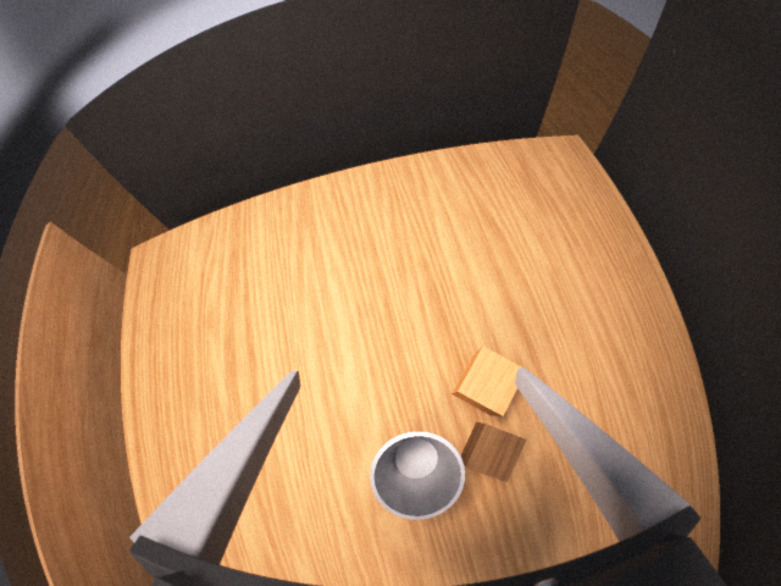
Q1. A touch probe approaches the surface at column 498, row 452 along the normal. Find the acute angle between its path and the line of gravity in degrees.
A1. 0°.

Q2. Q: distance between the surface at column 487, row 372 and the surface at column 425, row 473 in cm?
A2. 12.3 cm.

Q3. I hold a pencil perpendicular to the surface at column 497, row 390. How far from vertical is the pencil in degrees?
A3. 0°.

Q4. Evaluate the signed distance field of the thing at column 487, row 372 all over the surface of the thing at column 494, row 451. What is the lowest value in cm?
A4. 1.2 cm.

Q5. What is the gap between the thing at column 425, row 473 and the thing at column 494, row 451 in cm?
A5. 1.4 cm.

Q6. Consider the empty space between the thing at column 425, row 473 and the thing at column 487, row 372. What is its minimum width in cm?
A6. 4.7 cm.

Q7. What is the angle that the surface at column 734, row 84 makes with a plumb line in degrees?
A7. 0°.

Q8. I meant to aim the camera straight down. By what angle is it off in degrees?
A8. 22°.

